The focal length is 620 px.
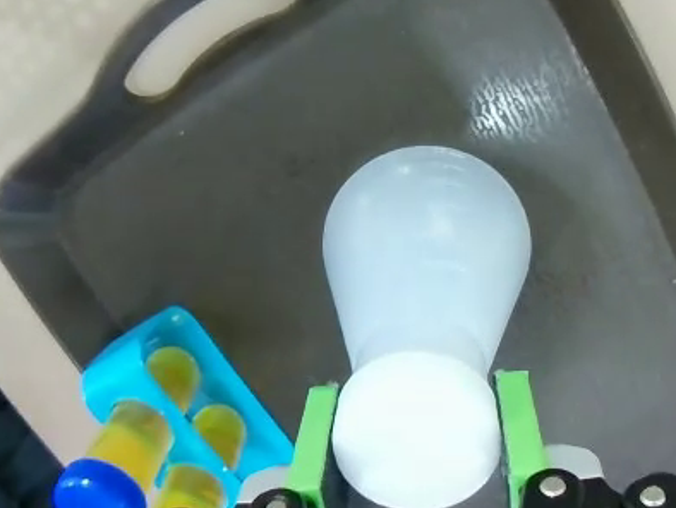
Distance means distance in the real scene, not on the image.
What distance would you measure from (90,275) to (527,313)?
0.213 metres

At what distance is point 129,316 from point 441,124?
0.579 ft

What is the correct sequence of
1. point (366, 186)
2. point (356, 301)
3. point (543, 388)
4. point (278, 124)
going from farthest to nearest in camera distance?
1. point (543, 388)
2. point (278, 124)
3. point (366, 186)
4. point (356, 301)

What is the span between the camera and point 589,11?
220 mm

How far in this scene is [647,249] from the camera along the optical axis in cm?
26.1

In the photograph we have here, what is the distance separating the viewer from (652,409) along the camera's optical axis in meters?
0.288

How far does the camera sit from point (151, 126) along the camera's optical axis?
0.268m

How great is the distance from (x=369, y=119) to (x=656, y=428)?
218mm

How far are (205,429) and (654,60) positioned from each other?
258 millimetres

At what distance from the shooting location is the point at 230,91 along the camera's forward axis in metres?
0.259

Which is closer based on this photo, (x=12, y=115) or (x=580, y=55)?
(x=580, y=55)

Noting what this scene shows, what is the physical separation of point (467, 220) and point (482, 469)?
98 millimetres

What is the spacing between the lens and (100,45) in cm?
26.0

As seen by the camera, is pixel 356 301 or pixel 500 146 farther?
pixel 500 146

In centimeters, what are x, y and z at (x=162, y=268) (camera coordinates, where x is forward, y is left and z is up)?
(29.0, 8.4, -0.7)

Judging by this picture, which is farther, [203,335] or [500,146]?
[203,335]

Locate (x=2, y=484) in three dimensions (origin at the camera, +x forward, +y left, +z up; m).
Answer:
(0.370, 0.234, -0.160)

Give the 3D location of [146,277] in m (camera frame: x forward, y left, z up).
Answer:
(0.292, 0.093, -0.011)

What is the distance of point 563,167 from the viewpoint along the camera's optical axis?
25.4 cm

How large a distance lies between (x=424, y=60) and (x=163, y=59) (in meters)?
0.111

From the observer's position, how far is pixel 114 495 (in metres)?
0.198

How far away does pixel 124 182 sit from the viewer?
278 mm

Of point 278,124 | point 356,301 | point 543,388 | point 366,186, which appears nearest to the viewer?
point 356,301
